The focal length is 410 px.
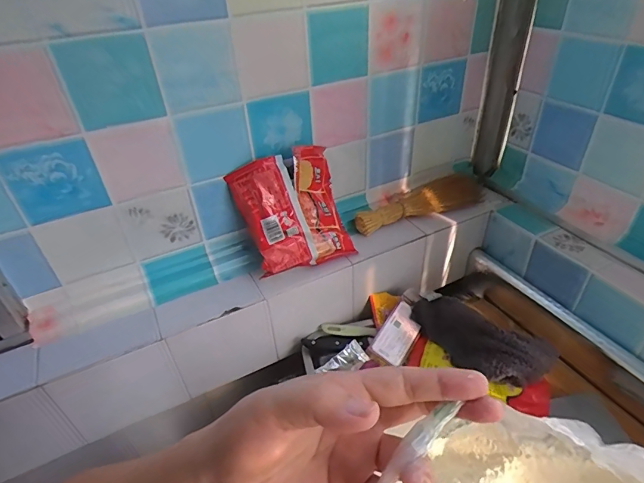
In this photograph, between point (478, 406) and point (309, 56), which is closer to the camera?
point (478, 406)

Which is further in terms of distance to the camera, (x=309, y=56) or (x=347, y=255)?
(x=347, y=255)

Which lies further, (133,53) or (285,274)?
(285,274)

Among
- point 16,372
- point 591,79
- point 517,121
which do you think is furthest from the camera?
point 517,121

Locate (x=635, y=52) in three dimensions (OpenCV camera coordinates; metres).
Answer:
(0.423, -0.254, 0.546)

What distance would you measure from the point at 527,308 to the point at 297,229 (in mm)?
453

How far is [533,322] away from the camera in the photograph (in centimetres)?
72.6

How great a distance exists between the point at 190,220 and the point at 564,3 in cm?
64.8

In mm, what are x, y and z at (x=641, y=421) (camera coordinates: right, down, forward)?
(471, 265, 596)

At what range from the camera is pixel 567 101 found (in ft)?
2.129

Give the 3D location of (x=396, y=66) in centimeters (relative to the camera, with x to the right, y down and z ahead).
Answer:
(11.6, -27.4, 63.5)

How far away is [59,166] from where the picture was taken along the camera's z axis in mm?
486

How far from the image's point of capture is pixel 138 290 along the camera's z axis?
0.600m

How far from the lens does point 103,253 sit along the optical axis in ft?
1.873

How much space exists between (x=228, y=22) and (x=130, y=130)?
0.181 m

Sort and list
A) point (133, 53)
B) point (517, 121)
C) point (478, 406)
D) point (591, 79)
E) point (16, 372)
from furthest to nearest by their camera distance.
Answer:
point (517, 121), point (591, 79), point (16, 372), point (133, 53), point (478, 406)

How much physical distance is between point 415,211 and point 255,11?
1.350 feet

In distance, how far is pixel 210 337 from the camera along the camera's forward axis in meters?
0.594

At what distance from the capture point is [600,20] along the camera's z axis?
0.571 m

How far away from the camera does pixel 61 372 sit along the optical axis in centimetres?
51.9

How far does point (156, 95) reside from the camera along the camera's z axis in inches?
20.26

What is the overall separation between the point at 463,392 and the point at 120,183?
21.70 inches

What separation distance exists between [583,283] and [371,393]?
0.548 metres
